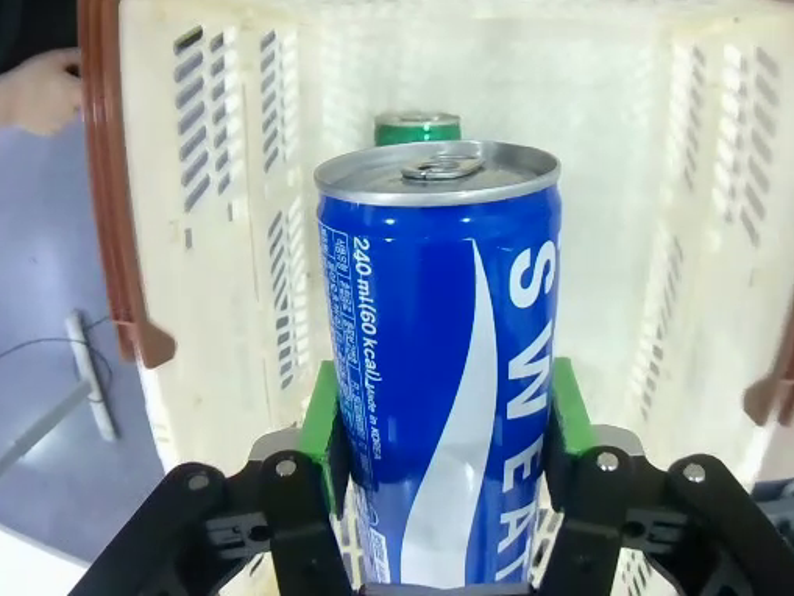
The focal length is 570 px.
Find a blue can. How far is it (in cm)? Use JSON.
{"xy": [437, 347], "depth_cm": 10.0}
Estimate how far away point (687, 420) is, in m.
0.25
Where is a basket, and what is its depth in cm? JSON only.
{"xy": [97, 159], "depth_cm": 17.6}
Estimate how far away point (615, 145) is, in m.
0.34
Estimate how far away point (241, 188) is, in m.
0.28
